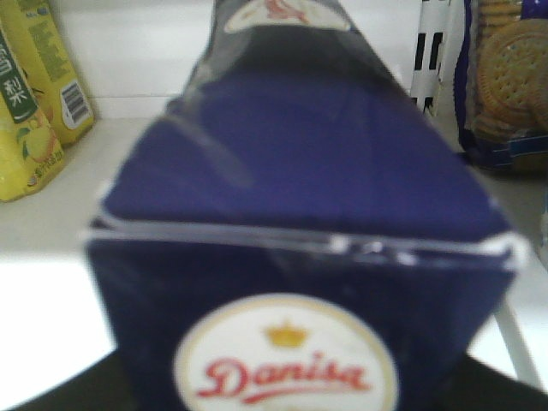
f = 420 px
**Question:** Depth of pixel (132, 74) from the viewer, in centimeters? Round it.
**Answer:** 35

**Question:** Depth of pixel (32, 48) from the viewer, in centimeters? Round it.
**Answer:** 28

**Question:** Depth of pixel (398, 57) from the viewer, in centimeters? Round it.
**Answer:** 32

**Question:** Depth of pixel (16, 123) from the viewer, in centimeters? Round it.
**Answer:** 26

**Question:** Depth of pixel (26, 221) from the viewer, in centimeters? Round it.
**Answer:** 26

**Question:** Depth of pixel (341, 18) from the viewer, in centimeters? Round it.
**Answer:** 10

